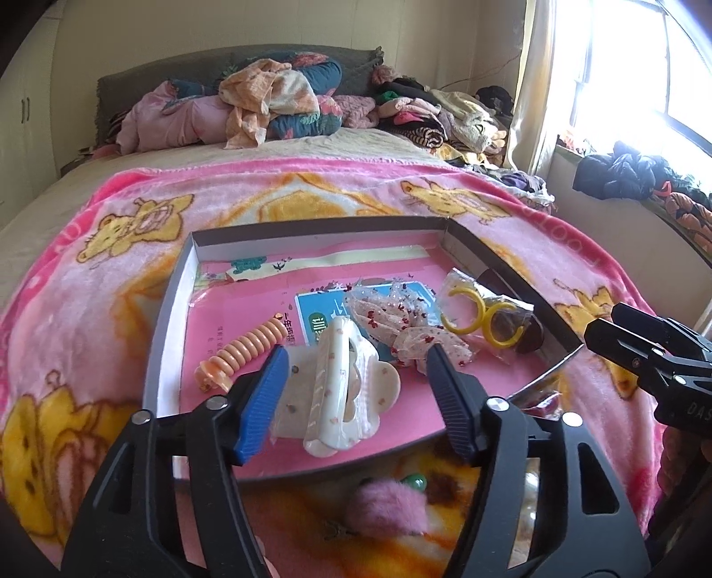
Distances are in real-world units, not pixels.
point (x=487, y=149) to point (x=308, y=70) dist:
117.0cm
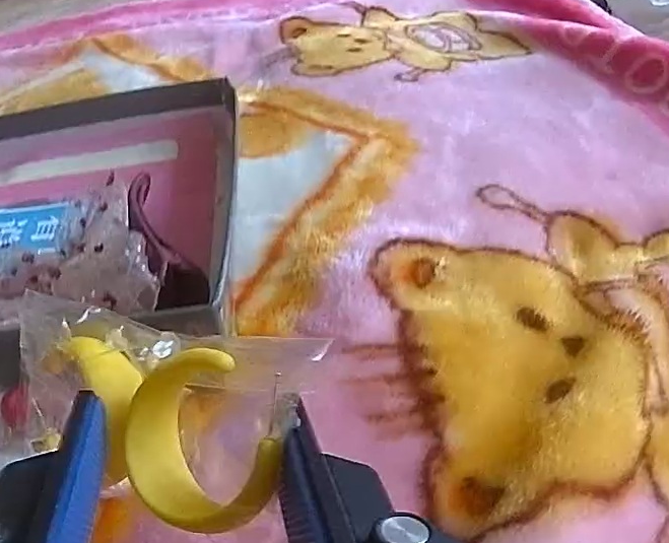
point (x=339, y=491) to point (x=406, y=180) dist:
25.5cm
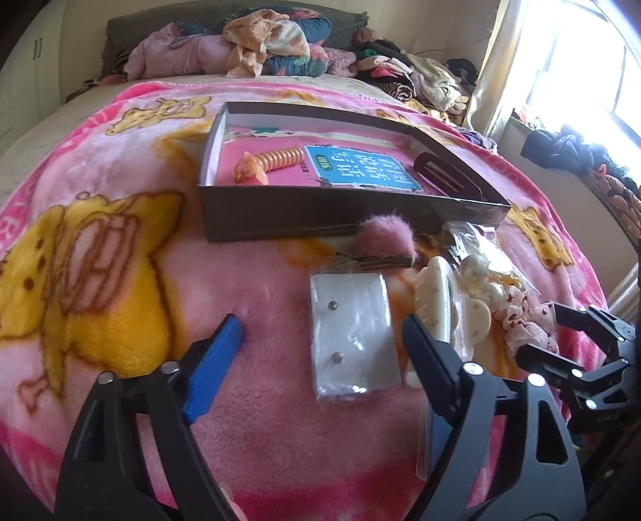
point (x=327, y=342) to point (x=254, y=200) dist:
8.4cm
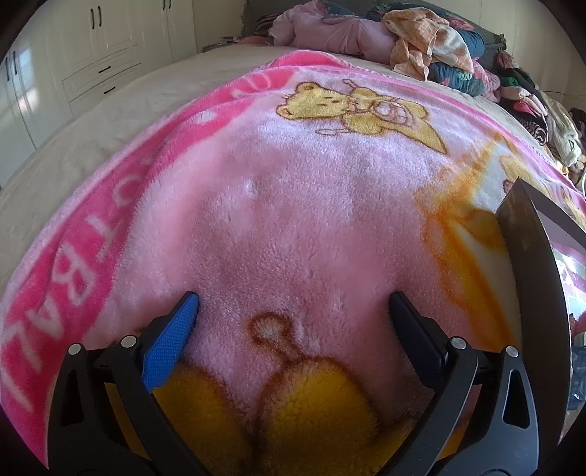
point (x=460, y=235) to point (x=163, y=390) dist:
17.7cm
